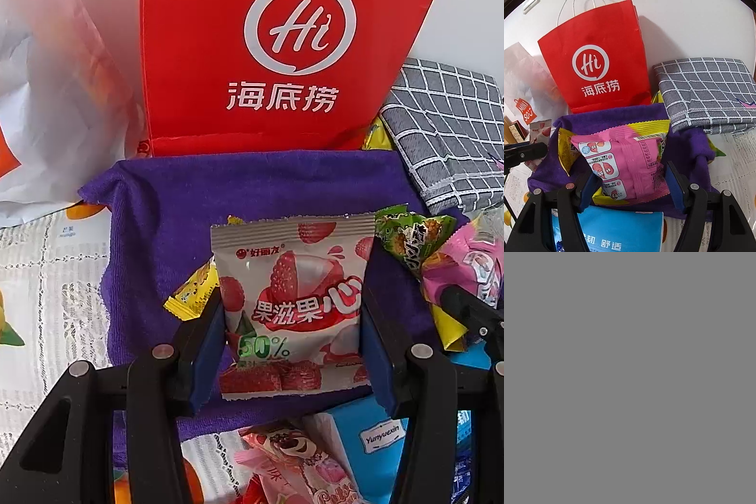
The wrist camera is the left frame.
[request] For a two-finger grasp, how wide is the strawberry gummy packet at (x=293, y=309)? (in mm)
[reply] approx. 48 mm
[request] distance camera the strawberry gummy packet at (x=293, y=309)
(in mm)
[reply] approx. 97 mm
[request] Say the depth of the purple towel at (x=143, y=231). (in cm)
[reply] approx. 21.4 cm
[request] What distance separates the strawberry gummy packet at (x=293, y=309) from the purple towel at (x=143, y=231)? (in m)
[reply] approx. 0.167 m
